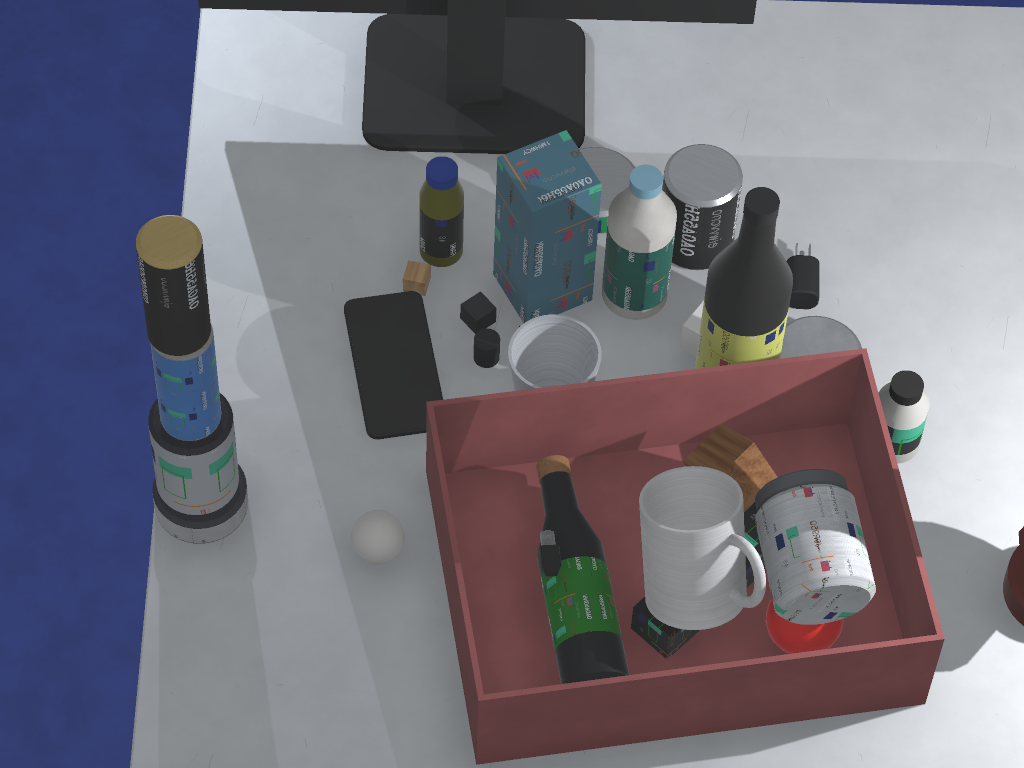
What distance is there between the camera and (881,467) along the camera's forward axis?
2.757m

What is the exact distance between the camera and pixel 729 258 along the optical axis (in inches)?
106.60

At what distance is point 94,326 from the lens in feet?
12.840

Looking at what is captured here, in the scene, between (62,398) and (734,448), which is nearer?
(734,448)

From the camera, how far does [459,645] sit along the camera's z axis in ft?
8.868

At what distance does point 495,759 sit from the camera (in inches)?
105.38

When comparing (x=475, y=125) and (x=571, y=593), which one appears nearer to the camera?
(x=571, y=593)

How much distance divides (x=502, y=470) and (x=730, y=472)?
0.223m

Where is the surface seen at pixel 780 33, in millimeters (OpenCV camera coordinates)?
(272, -356, 3136)

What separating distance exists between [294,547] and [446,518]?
18.4 cm

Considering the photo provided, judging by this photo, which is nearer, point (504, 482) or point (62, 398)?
point (504, 482)

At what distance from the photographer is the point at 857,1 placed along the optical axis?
166.90 inches

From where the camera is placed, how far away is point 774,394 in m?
2.814

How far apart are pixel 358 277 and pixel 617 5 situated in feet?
1.186

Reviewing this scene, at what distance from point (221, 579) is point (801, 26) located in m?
0.857

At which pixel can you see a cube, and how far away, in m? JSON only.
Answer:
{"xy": [478, 312], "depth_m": 2.910}

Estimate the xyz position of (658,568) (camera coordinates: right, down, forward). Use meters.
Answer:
(0.125, 0.158, 2.647)

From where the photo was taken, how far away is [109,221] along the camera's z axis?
4004mm
